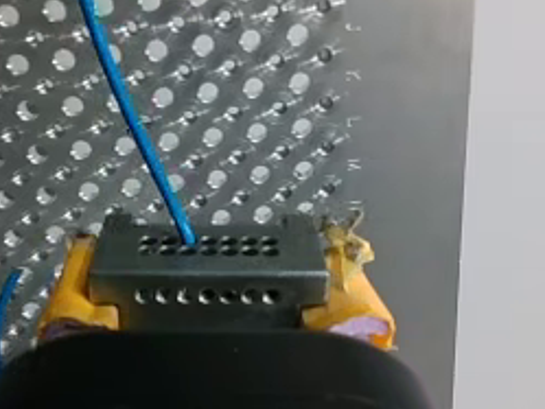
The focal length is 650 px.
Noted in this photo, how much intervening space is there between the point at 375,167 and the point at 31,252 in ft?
0.555

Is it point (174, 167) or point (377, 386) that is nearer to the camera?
point (377, 386)

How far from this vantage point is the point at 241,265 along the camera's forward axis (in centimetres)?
12.0

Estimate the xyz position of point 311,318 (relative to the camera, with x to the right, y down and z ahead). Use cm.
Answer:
(0.7, 2.1, 12.2)

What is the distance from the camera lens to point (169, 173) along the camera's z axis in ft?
0.988

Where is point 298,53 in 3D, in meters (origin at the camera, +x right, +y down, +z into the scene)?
(0.011, -0.065, 0.287)

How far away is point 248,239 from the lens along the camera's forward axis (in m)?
0.128

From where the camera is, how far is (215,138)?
0.298m

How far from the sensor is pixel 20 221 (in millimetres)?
303

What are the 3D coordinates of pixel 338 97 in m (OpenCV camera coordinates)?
(0.029, -0.047, 0.295)

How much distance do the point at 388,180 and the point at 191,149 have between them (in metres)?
0.093

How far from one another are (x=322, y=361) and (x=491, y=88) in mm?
253

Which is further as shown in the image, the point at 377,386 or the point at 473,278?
the point at 473,278

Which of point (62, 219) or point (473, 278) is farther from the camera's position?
point (473, 278)

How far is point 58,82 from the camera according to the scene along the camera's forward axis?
0.922 ft

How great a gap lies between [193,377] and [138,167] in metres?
0.228

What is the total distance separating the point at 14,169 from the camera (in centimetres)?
29.3

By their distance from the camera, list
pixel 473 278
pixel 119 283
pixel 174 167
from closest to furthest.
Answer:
pixel 119 283, pixel 174 167, pixel 473 278

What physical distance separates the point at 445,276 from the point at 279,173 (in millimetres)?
100

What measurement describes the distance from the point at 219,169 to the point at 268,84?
4.5 centimetres

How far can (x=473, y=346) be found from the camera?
0.362 m

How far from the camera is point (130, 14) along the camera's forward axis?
0.274 metres

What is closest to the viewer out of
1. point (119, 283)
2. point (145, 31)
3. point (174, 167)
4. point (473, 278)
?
point (119, 283)
